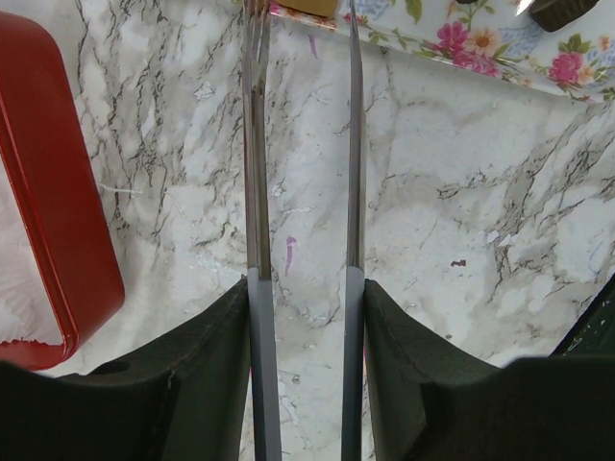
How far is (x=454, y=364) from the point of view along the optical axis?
0.239 feet

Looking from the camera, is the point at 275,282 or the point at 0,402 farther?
the point at 275,282

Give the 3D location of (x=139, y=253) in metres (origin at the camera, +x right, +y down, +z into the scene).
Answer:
(-0.106, 0.015, 0.270)

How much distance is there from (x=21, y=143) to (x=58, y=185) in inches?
1.13

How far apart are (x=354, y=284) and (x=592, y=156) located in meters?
0.195

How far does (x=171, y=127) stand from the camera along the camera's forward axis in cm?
24.4

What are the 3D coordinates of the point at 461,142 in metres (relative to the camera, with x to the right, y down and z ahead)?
(0.089, -0.050, 0.235)

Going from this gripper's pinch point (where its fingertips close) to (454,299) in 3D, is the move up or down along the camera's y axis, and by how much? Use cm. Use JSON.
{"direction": "down", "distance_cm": 2.4}

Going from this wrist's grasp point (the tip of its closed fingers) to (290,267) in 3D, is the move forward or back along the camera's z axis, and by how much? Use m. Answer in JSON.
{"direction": "forward", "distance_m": 0.117}

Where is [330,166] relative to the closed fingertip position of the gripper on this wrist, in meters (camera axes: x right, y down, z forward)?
(0.013, -0.058, 0.096)

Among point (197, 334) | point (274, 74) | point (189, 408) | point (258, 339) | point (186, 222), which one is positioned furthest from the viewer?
point (186, 222)

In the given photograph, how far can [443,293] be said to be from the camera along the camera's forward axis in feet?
0.869

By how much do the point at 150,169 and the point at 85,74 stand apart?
6.1 cm

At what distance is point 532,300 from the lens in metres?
0.262

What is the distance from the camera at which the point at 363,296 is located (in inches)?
4.98

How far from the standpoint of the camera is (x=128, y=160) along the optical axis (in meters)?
0.252

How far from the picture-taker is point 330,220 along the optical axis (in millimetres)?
255

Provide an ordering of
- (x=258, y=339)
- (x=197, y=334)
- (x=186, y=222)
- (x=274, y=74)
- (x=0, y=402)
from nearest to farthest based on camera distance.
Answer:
(x=0, y=402), (x=197, y=334), (x=258, y=339), (x=274, y=74), (x=186, y=222)

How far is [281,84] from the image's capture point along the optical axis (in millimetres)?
233

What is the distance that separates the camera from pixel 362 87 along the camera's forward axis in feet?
0.750

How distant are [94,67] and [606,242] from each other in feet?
1.049

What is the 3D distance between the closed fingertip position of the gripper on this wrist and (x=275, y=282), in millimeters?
124

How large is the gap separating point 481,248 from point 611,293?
94 mm

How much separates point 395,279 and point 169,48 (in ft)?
0.619

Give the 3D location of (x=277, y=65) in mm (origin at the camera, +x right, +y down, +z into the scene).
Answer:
(-16, -90, 230)

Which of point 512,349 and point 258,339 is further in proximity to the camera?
point 512,349

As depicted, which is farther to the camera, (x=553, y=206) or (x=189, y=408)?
(x=553, y=206)
